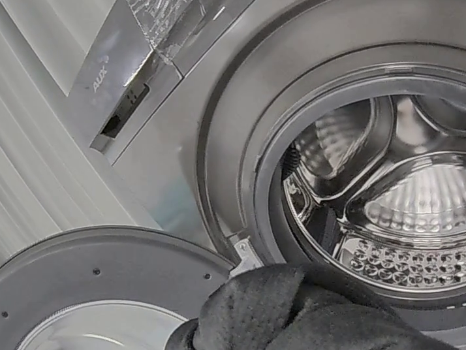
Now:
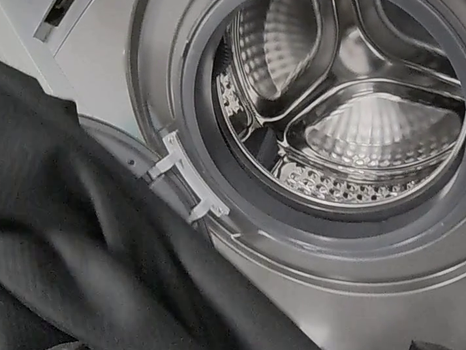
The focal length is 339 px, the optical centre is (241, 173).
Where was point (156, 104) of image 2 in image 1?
[226, 213]
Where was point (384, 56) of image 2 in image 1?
[440, 128]
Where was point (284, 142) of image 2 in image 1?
[344, 219]
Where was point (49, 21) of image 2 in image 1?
[106, 132]
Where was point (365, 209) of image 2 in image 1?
[445, 293]
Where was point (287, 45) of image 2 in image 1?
[339, 128]
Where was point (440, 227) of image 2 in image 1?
out of view
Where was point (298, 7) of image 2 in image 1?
hidden
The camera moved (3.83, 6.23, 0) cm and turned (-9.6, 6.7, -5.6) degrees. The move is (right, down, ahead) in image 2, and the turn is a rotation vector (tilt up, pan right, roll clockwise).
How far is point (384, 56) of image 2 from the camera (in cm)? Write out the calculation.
Same point in image 1: (440, 128)
Lens distortion: too large to triangulate
Depth by eye ≈ 51.9 cm
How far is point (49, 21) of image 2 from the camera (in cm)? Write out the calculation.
Same point in image 1: (106, 132)
Lens distortion: too large to triangulate
Depth by eye ≈ 40.0 cm
